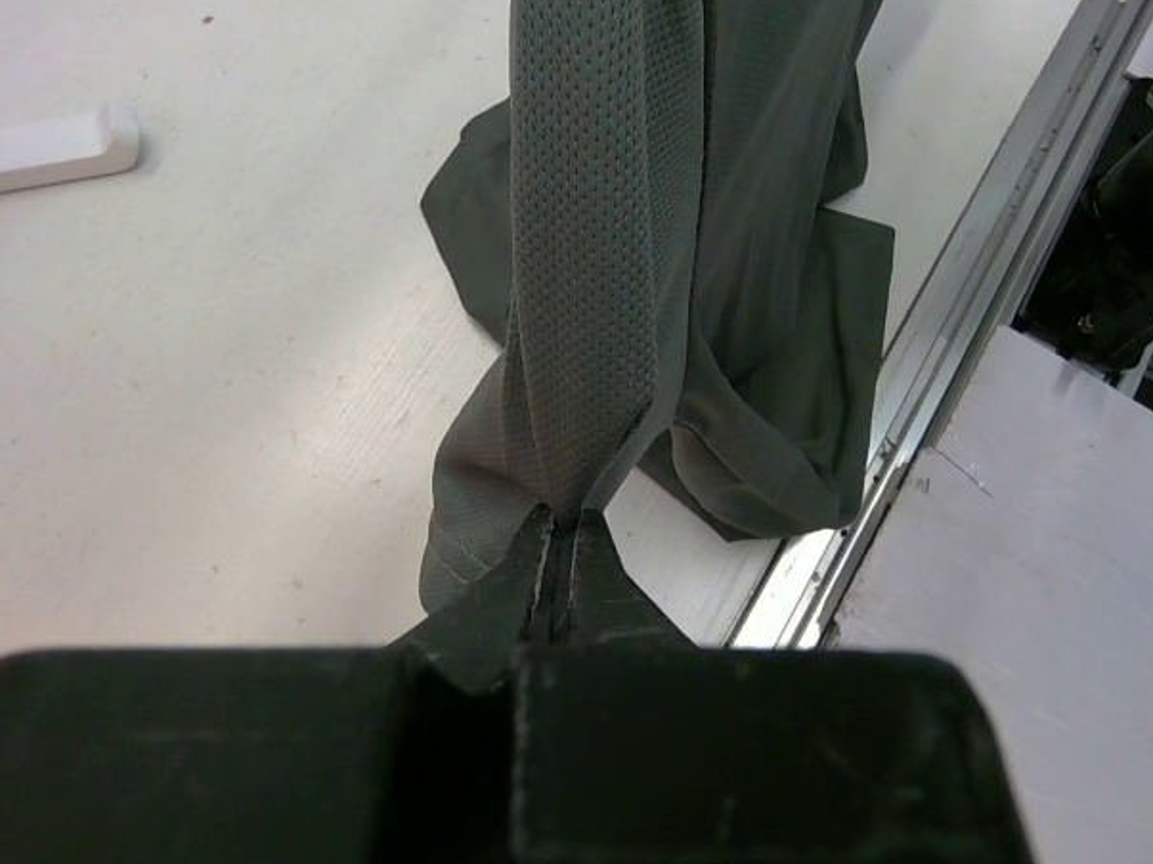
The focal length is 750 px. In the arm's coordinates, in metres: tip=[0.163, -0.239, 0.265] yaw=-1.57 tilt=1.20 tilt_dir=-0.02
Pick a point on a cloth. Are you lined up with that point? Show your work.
Cloth: pixel (631, 226)
Going straight down, the gripper lands at: (570, 523)
Offset right in the image: about 0.008 m
Offset up in the image: about 0.034 m
Image right, in the arm's axes = (cos(yaw), sin(yaw)) = (cos(-1.57), sin(-1.57)) = (0.001, -1.000)
Image up, in the arm's axes = (-sin(yaw), cos(yaw)) = (1.000, 0.001)
Move = offset right * image right + offset up * image up = 0.008 * (0.001, -1.000) + 0.034 * (1.000, 0.001) = (0.034, -0.008) m
Target = tip + move = (0.163, -0.239) + (0.034, -0.008) = (0.197, -0.247) m
Distance to move = sqrt(0.034^2 + (-0.008)^2) = 0.035 m
Lined up (within 0.02 m)? 0.035 >= 0.02, so no
